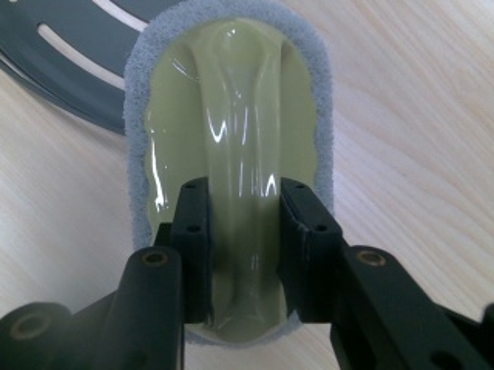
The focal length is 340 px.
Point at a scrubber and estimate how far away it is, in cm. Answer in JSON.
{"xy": [227, 80], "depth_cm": 9.4}
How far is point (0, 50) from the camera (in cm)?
21.8
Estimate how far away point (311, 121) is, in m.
0.133
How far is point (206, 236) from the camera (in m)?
0.076
